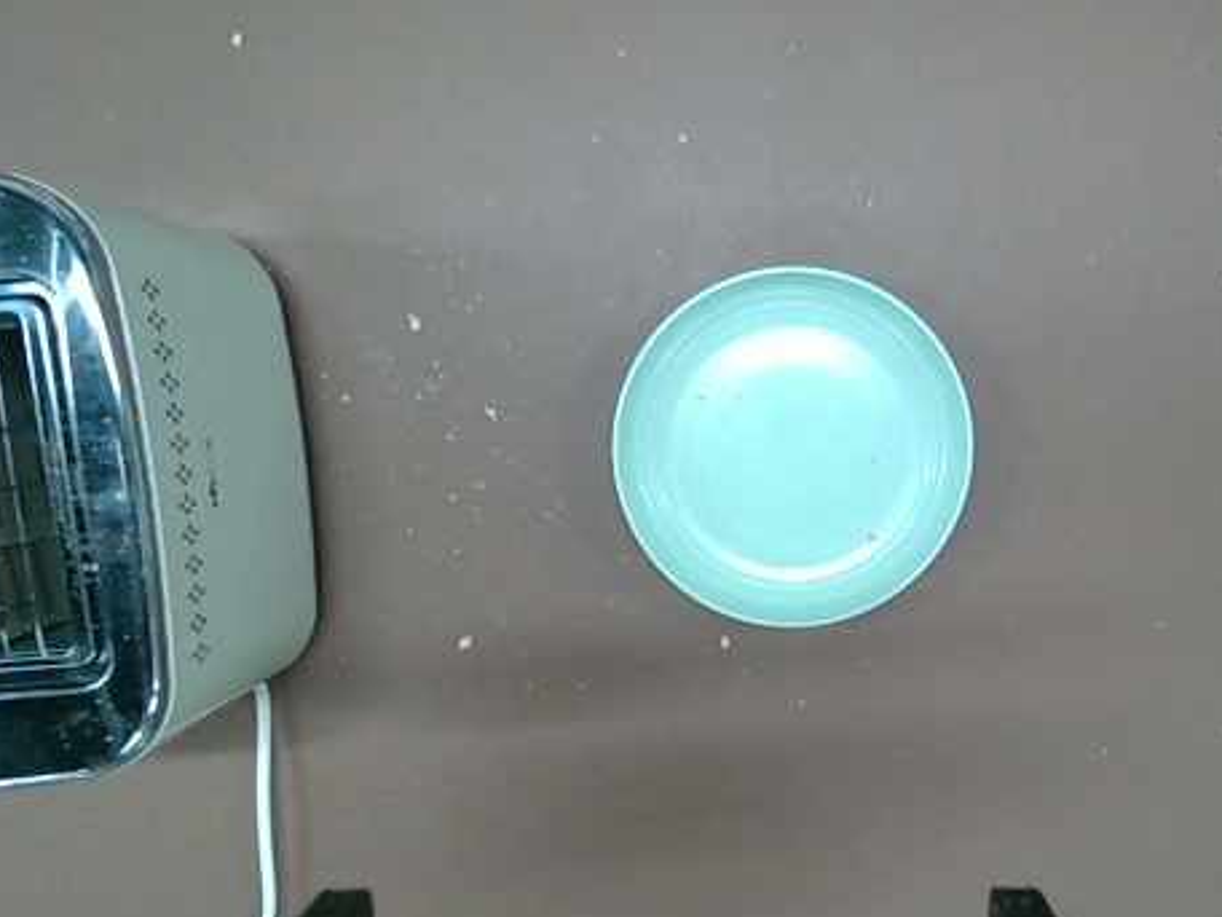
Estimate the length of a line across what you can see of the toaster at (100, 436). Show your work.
True span ~ 23.3 cm
Opposite edges: (100, 205), (100, 770)
Apparent span = 770 - 205 = 565 px
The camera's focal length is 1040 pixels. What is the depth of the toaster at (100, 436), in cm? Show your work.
Depth = focal length * true span / apparent span = 1040 * 23.3 / 565 = 42.9 cm
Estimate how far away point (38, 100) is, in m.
0.563
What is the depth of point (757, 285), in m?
0.562
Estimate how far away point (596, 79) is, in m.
0.566
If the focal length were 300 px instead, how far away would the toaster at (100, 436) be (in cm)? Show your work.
Depth = focal length * true span / apparent span = 300 * 23.3 / 565 = 12.4 cm
